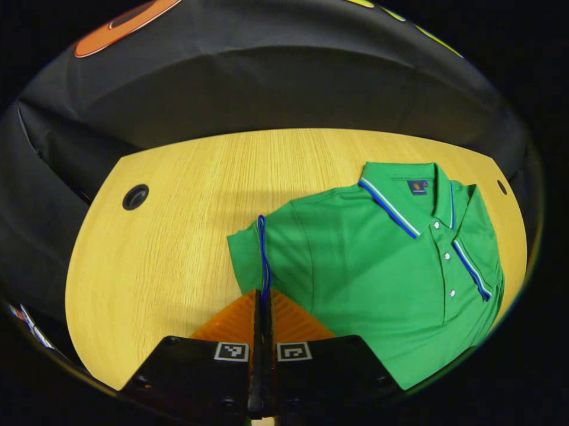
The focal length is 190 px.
Q: Looking from the camera, how much further away is the spot at <197, 114> than the spot at <156, 265>? Reply in plain English.
A: The depth of the spot at <197, 114> minus the depth of the spot at <156, 265> comes out to 7.7 cm.
Q: How much distance lies between the spot at <172, 155> and the spot at <177, 232>, point to point? Reply in plain English.
A: The spot at <172, 155> and the spot at <177, 232> sit about 18.0 cm from each other.
Q: Does the spot at <319, 287> lie beyond 30 cm of the camera?
A: nope
Q: distance camera the spot at <418, 272>
Reply in plain English.
A: The distance from the camera to the spot at <418, 272> is 15.5 cm.
